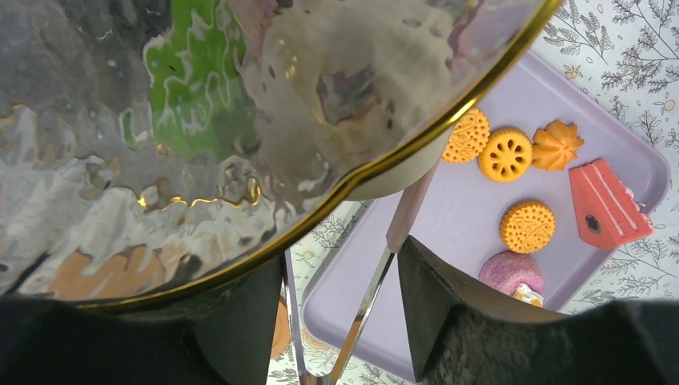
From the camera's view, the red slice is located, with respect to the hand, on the right.
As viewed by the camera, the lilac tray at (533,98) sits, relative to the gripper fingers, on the right.
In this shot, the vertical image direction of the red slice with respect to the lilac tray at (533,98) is down.
